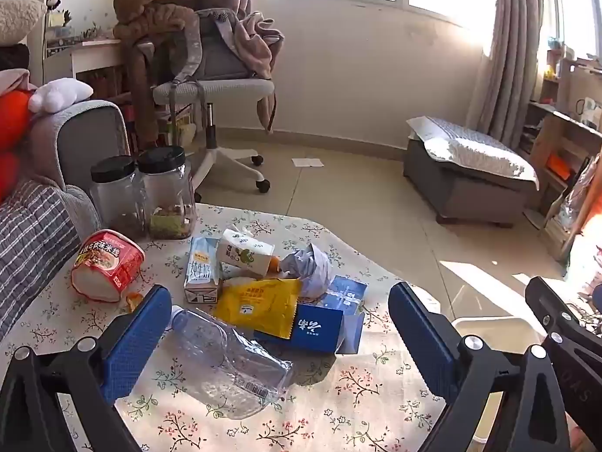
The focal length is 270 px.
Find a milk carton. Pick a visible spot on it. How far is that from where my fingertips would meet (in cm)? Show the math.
Where the fingertips would meet: pixel (279, 283), depth ≈ 13.1 cm
Milk carton: pixel (201, 271), depth ≈ 39.9 cm
Forward = object depth - fingertip depth = 39.9 - 13.1 = 26.8 cm
Right of the fingertips ≈ -12.1 cm
Down from the fingertips ≈ 5.6 cm
Total distance = sqrt(forward^2 + right^2 + down^2) = sqrt(26.8^2 + (-12.1)^2 + 5.6^2) = 29.9 cm
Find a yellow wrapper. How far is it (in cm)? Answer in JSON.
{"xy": [259, 304], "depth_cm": 32.0}
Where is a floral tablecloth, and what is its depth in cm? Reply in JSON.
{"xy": [329, 439], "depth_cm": 20.8}
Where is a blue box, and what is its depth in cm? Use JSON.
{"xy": [316, 328], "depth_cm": 29.6}
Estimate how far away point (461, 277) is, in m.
0.780
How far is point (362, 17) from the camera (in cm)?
131.3
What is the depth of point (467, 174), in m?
0.940
